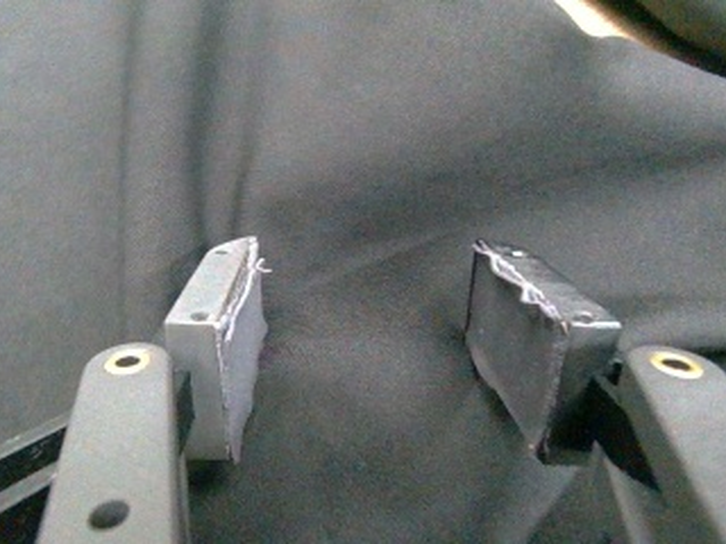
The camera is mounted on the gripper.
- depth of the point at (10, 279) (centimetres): 13.0
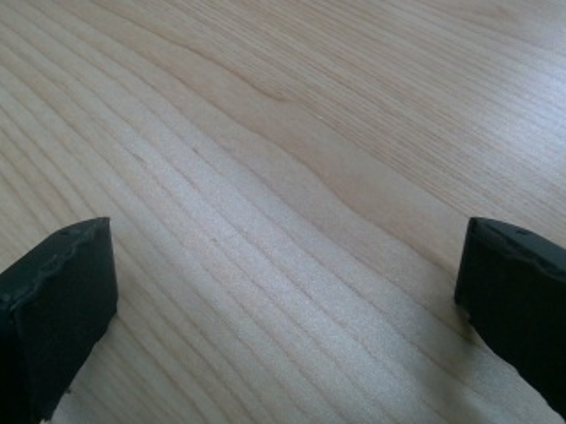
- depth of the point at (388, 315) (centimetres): 10.1
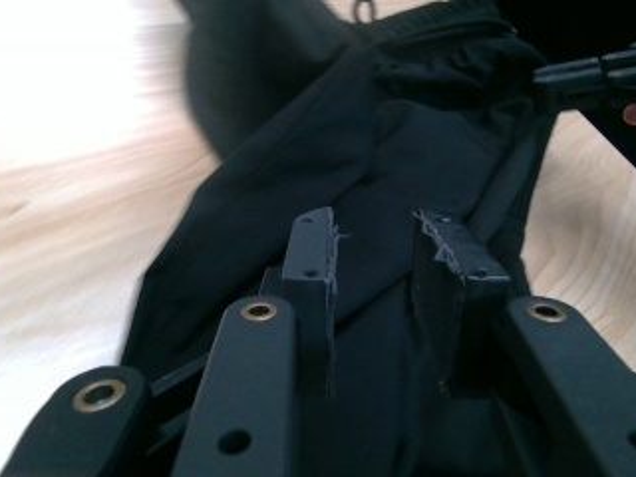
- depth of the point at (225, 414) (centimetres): 5.2
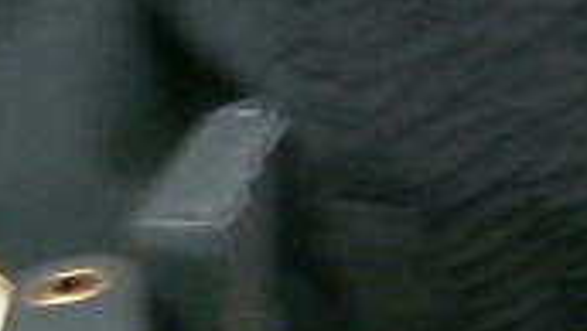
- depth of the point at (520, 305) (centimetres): 10.8
